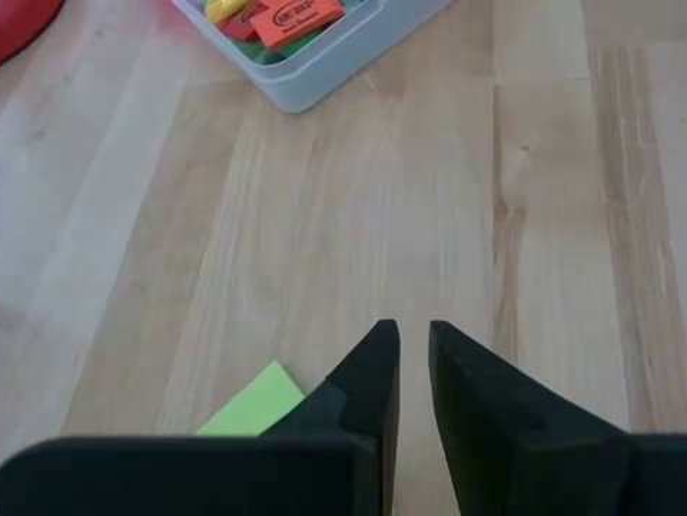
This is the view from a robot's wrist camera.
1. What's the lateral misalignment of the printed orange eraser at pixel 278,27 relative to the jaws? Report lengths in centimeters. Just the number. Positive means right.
-6.3
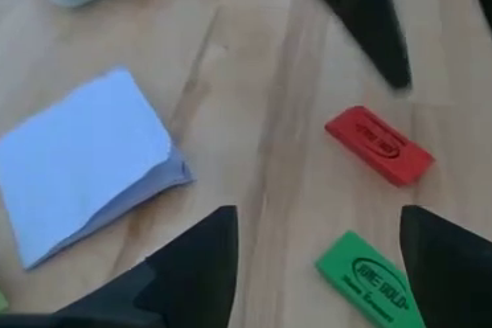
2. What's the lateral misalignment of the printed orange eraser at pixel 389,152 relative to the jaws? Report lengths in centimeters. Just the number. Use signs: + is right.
+3.7
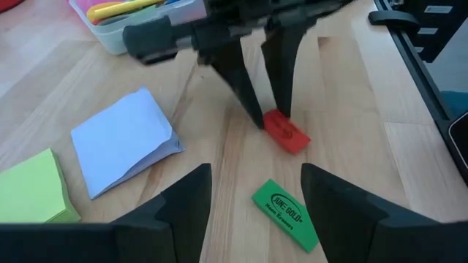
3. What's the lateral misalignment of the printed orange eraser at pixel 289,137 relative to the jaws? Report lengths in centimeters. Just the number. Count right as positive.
+3.3
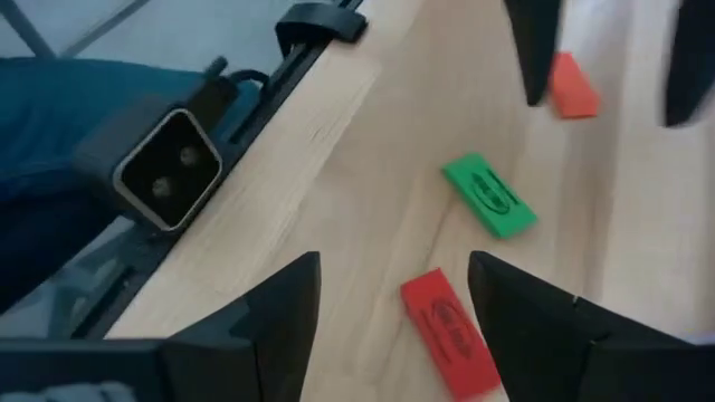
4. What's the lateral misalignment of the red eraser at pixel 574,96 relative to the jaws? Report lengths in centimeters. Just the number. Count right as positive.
+11.2
